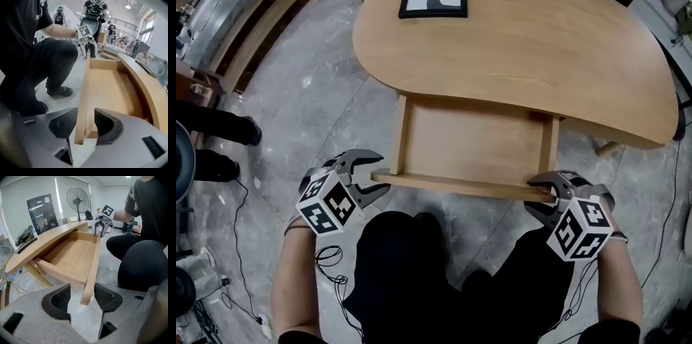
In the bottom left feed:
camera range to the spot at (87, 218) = 206.8 cm
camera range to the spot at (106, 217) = 22.2 cm
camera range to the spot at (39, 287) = 44.2 cm
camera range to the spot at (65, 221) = 136.4 cm
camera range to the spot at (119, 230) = 185.5 cm
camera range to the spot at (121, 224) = 183.6 cm
